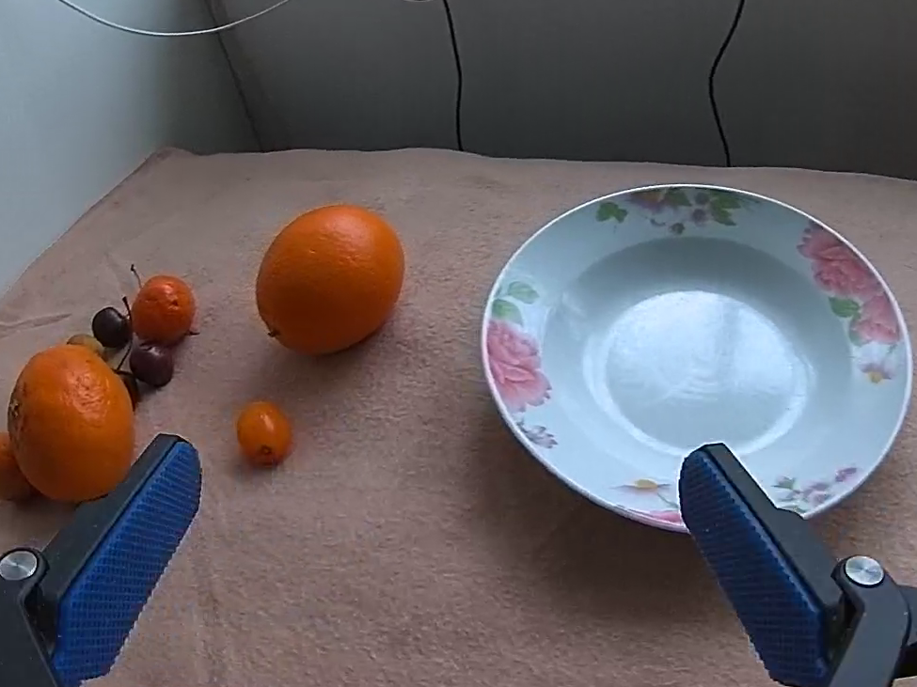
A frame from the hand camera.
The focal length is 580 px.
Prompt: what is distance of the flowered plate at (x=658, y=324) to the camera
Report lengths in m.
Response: Its depth is about 0.244 meters.

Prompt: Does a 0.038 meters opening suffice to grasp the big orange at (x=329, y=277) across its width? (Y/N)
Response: N

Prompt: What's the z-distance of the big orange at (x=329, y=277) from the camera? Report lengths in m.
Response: Roughly 0.244 meters from the viewpoint.

